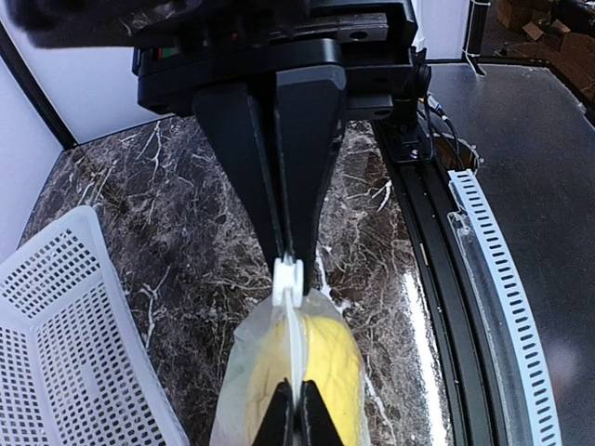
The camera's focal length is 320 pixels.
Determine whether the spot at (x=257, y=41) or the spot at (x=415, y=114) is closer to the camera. the spot at (x=257, y=41)
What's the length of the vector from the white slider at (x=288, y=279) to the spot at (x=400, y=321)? 25.9 cm
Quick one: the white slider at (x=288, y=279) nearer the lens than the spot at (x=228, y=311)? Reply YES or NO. YES
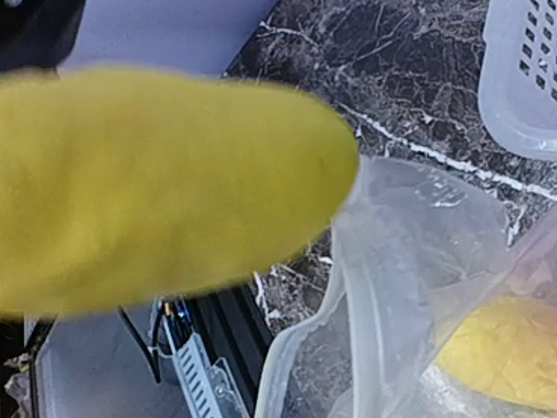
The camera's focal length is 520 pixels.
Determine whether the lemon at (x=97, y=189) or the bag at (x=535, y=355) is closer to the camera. the lemon
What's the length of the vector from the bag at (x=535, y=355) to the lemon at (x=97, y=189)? 17.7 cm
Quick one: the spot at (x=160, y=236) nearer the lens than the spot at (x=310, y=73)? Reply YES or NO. YES
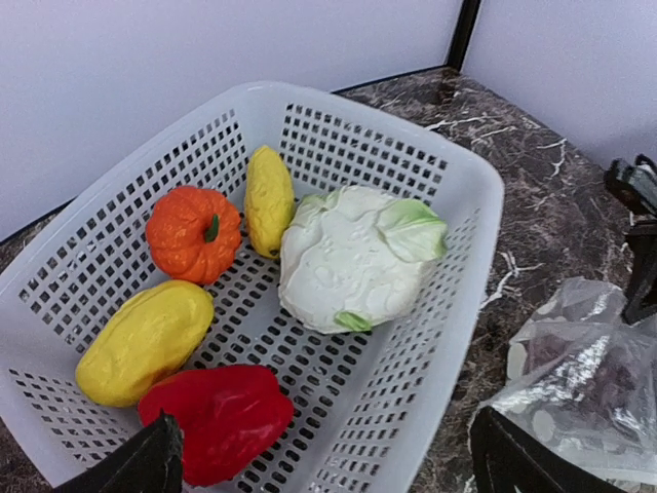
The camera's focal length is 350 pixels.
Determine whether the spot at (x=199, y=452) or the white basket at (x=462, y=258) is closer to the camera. the spot at (x=199, y=452)
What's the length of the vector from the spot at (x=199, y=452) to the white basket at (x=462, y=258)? 20.2 cm
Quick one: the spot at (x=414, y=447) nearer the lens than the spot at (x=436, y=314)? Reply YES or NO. YES
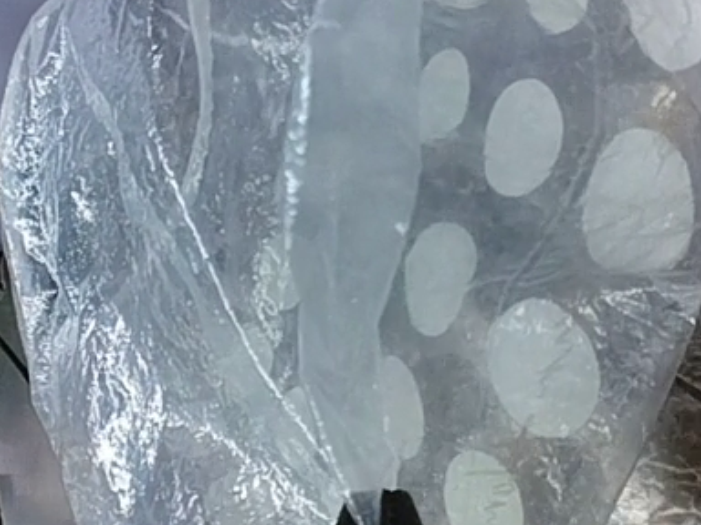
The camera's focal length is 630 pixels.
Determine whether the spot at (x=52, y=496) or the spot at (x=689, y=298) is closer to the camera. the spot at (x=689, y=298)
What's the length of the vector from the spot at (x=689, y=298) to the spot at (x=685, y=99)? 4.3 cm
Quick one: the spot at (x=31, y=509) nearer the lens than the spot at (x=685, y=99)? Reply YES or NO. NO
